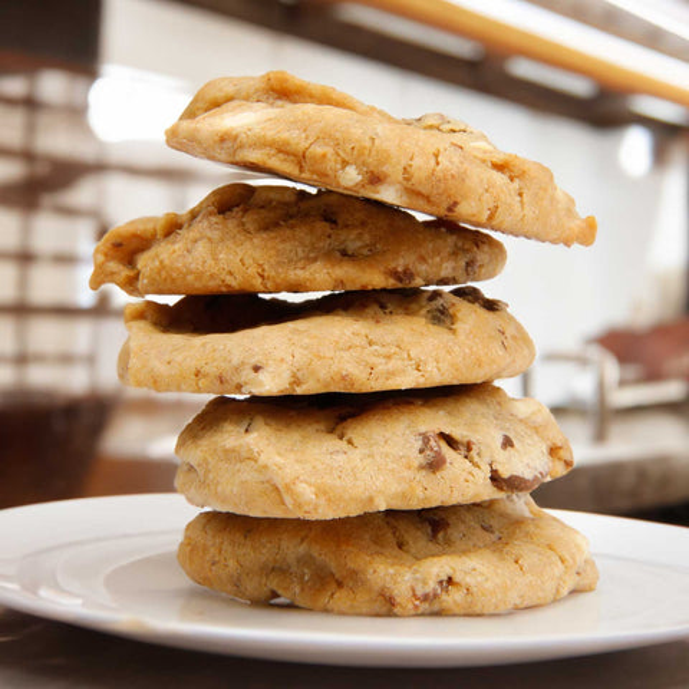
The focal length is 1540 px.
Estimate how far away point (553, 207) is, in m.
0.291
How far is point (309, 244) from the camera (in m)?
0.285
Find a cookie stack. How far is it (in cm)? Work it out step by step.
Pixel: (353, 361)
Edge pixels: (263, 76), (431, 610)
Size in pixels = sqrt((431 - 263)**2 + (610 - 76)**2) = 560 px
Physical size ~ 10.3 cm
Distance = focal length * physical size / size in pixels = 1540 * 10.3 / 560 = 28.3 cm
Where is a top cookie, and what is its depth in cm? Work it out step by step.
Pixel: (376, 155)
Edge pixels: (190, 104), (594, 221)
Size in pixels = sqrt((594 - 190)**2 + (221 - 104)**2) = 421 px
Physical size ~ 7.4 cm
Distance = focal length * physical size / size in pixels = 1540 * 7.4 / 421 = 27.1 cm
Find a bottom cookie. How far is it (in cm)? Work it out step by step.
Pixel: (394, 559)
Edge pixels: (178, 556), (594, 564)
Size in pixels = sqrt((594 - 178)**2 + (564 - 556)**2) = 416 px
Physical size ~ 7.7 cm
Distance = focal length * physical size / size in pixels = 1540 * 7.7 / 416 = 28.5 cm
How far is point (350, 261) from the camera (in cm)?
28.3
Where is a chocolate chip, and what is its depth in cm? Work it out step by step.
Pixel: (478, 299)
Edge pixels: (452, 290), (504, 309)
Size in pixels = sqrt((504 - 452)**2 + (309 - 290)**2) = 55 px
Physical size ~ 1.1 cm
Distance = focal length * physical size / size in pixels = 1540 * 1.1 / 55 = 30.8 cm
